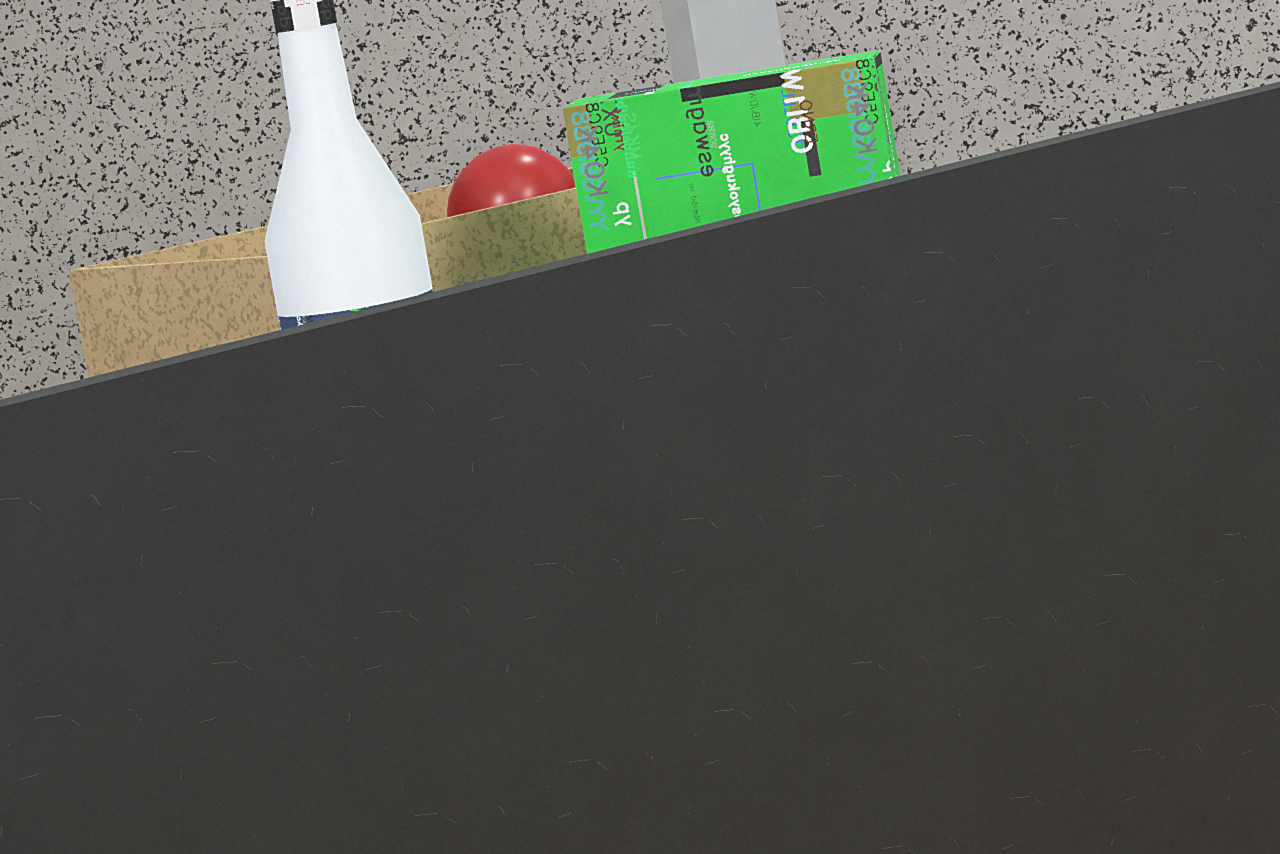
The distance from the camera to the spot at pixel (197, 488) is 1.45 m.
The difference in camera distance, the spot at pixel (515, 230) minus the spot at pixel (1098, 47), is -2.39 m.
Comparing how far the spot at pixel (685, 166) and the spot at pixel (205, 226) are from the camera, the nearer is the spot at pixel (685, 166).
